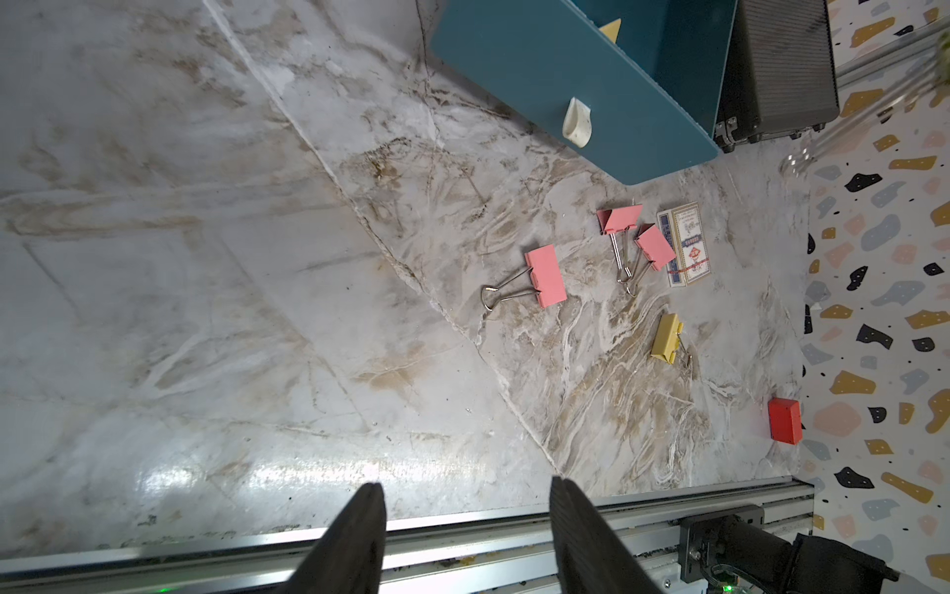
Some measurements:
To line up with the gripper, the pink binder clip at (542, 261) must be moved to the left in this image.
The sideways direction that takes the gripper toward the yellow binder clip at (671, 326) is right.
